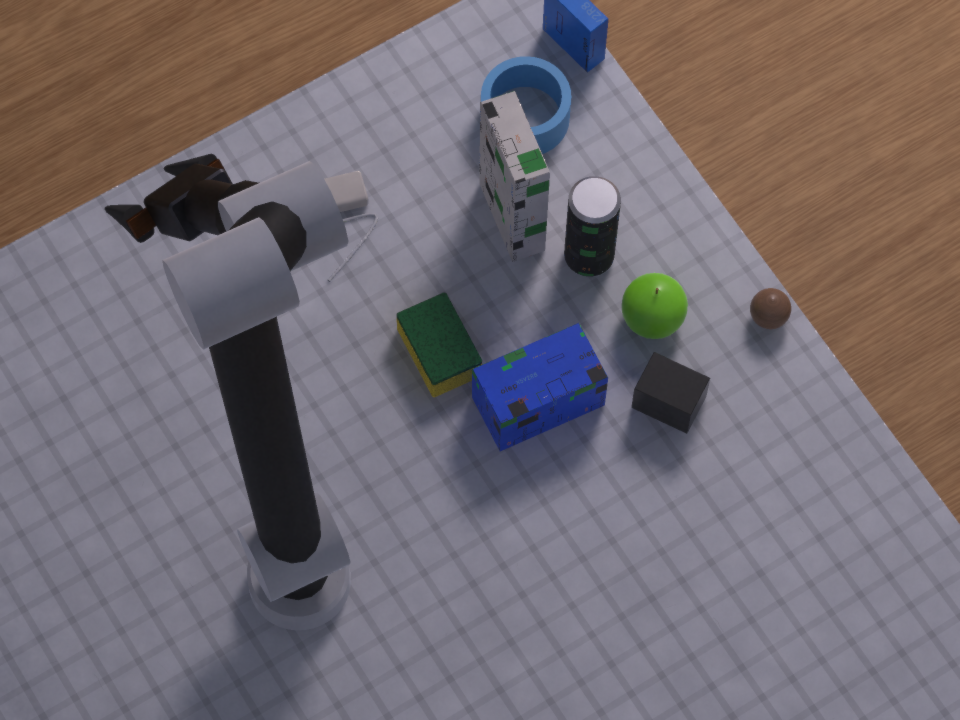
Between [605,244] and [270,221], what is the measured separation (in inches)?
25.30

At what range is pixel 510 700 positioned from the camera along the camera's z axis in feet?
8.63

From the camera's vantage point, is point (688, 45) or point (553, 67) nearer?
point (553, 67)

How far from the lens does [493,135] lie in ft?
8.81

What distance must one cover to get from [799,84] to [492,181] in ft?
3.14

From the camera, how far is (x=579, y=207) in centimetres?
269.8

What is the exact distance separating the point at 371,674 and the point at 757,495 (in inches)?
16.97

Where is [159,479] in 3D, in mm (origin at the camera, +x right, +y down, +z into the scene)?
(-325, 121, 2722)

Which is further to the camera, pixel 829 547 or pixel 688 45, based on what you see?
pixel 688 45

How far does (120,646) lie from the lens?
2.65m

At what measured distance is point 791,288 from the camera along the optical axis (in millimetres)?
3496

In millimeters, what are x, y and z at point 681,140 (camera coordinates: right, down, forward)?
(269, -293, 3583)

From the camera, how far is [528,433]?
8.944 ft

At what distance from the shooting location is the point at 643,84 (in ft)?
11.87

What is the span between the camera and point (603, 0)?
3668 mm

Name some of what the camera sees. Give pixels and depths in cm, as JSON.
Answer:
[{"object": "sponge", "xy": [438, 344], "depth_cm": 274.1}]

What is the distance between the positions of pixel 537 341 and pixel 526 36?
40.4 cm
